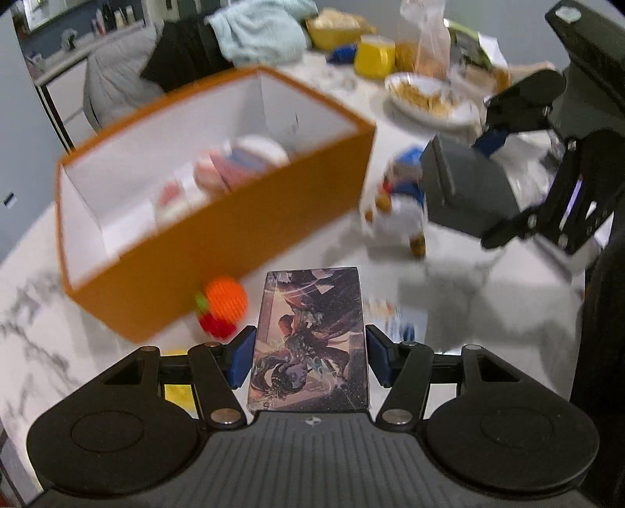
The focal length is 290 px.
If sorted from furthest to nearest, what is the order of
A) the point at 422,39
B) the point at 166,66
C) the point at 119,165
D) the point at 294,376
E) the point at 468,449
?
the point at 166,66 > the point at 422,39 > the point at 119,165 > the point at 294,376 > the point at 468,449

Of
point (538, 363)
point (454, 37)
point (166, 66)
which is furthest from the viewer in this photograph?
point (166, 66)

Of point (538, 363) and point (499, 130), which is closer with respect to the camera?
point (499, 130)

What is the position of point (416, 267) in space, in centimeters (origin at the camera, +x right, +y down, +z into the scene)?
(11.1, 0.6, 29.6)

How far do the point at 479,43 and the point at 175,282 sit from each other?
0.779 m

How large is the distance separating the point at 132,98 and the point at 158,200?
2.311 ft

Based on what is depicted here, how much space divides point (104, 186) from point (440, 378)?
0.398 metres

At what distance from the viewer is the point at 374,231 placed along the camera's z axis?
31.8 cm

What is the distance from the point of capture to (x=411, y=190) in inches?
10.88

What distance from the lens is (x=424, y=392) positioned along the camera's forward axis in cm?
6.7

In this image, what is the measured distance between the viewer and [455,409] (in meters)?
0.057

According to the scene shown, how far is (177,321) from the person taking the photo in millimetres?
253

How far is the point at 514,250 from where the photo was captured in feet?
1.027

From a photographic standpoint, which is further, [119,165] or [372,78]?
[372,78]

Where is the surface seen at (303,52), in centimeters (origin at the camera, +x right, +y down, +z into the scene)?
(-2.1, -50.6, 57.3)

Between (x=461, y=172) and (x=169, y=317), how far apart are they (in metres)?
0.269

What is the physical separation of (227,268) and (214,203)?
78 mm

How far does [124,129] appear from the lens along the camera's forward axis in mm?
266

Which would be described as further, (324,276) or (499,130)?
(499,130)

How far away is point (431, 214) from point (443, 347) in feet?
0.452

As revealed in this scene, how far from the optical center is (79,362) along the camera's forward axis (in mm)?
223

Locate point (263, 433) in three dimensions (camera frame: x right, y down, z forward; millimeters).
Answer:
(-10, 36, 53)

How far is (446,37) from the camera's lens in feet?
1.360
